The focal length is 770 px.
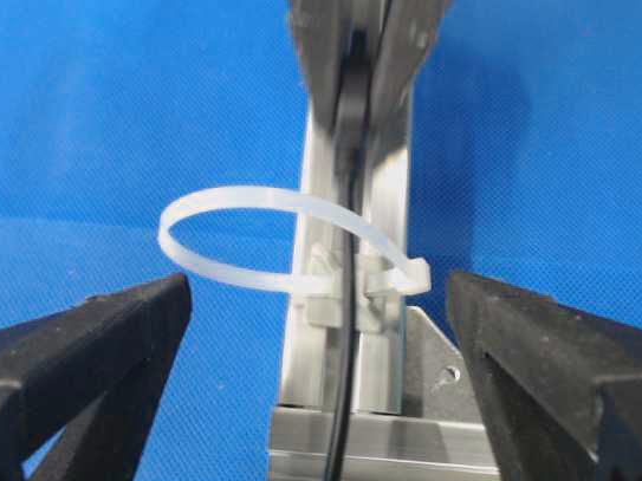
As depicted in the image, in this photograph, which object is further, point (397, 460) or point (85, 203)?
point (85, 203)

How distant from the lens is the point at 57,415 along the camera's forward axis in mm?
94

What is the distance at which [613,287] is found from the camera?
0.23m

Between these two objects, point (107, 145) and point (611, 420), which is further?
point (107, 145)

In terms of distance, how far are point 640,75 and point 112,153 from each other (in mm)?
177

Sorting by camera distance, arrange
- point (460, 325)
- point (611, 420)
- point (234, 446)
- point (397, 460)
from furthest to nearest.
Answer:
point (234, 446) → point (397, 460) → point (460, 325) → point (611, 420)

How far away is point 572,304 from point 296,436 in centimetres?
9.5

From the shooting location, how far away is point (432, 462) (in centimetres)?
17.8

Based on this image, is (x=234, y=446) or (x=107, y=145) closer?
(x=234, y=446)

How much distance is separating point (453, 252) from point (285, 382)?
2.91 inches

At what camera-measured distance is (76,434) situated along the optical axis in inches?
4.51

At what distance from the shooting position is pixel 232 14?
0.887ft

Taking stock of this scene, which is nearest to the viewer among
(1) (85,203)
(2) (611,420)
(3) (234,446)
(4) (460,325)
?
(2) (611,420)

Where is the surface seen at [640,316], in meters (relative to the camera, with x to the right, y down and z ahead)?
(0.092, 0.022, 0.221)

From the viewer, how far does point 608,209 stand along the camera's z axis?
0.24m

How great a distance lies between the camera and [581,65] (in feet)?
0.86

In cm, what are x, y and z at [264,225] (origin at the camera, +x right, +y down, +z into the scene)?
(-1.7, -0.5, 23.4)

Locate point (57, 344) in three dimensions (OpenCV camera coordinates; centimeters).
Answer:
(-3.4, 1.3, 9.8)

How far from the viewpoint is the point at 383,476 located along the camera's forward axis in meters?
0.18

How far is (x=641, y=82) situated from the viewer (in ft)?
0.85

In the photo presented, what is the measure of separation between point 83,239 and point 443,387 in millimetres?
117

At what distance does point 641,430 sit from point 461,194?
168 millimetres

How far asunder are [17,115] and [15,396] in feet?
0.63
